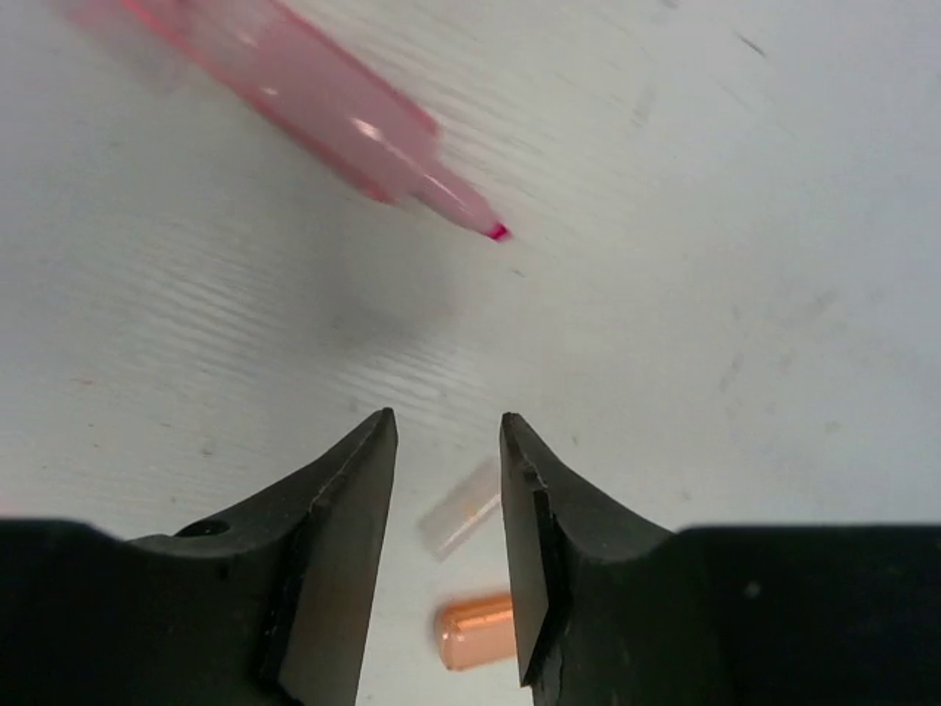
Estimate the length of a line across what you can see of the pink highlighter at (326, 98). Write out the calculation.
Actual size ≈ 2.4 cm
Edges: (297, 137), (356, 60)
Size in the image = √((356 − 297)² + (137 − 60)²) = 97 px
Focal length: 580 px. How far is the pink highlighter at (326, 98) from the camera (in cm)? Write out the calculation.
Distance from the camera = focal length × actual size / size in the image = 580 × 2.4 / 97 = 14.4 cm
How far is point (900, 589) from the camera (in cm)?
3.2
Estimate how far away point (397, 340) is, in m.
0.183
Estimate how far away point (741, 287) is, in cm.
20.7
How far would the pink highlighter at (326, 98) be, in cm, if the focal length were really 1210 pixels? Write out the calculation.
Distance from the camera = focal length × actual size / size in the image = 1210 × 2.4 / 97 = 29.9 cm
